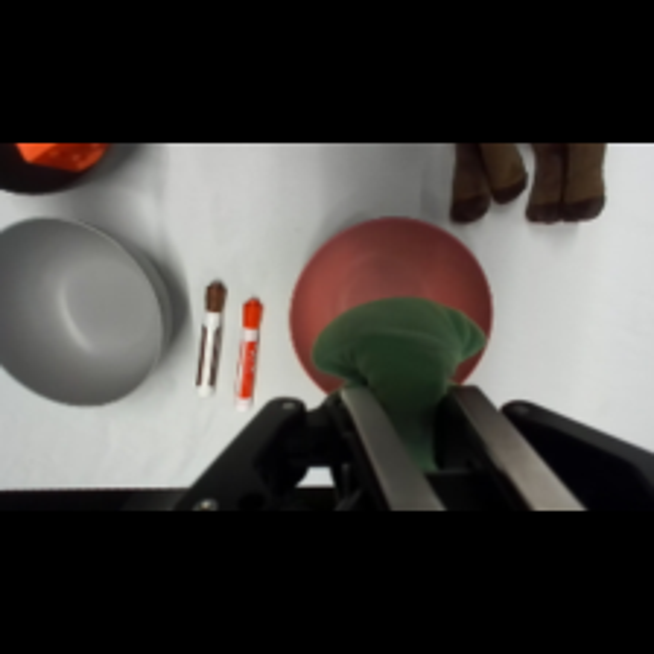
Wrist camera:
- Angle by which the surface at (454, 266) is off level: 62°
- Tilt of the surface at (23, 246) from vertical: 25°
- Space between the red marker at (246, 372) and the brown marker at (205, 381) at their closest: 0.021m
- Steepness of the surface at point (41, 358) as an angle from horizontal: 60°
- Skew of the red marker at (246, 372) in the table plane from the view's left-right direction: 82°
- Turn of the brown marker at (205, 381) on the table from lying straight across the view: 79°
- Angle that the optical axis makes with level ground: 75°
